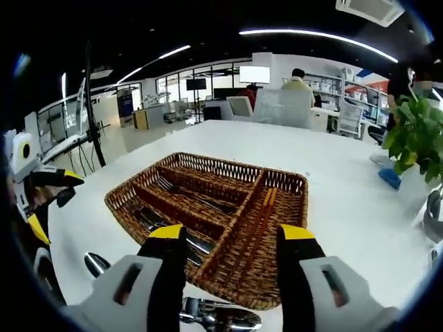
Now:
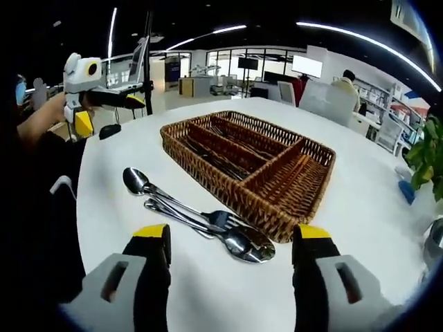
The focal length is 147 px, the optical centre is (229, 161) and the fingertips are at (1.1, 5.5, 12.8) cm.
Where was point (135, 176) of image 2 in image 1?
[94, 263]
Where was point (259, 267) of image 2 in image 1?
out of view
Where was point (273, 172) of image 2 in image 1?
[237, 230]
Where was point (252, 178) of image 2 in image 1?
[211, 260]
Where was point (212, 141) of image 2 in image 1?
[160, 204]
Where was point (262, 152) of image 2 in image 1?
[220, 201]
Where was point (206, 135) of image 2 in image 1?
[152, 198]
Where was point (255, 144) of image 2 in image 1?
[210, 193]
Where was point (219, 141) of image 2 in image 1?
[166, 205]
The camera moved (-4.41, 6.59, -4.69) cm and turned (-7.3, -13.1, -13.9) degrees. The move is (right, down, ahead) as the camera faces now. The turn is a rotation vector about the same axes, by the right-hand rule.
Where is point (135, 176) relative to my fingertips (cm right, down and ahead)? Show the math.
Match in image 1: (94, 263)
Lens distortion: too large to triangulate
Depth ≈ 21.9 cm
Right of the camera ≈ -16.6 cm
Down from the camera ≈ 2.6 cm
Offset = (right, down, depth) − fingertips = (-16.6, 2.6, 21.9) − (1.1, 5.5, 12.8) = (-17.7, -2.9, 9.1) cm
If I closed now, would that point be between the fingertips? no
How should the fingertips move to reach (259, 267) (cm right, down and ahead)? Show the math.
Match in image 1: out of view, so can't triangulate
Depth ≈ 13.6 cm
Right of the camera ≈ 3.5 cm
Down from the camera ≈ 12.4 cm
Offset = (right, down, depth) − fingertips = (3.5, 12.4, 13.6) − (1.1, 5.5, 12.8) = (2.4, 6.9, 0.8) cm
If I closed now, would that point be between the fingertips? no
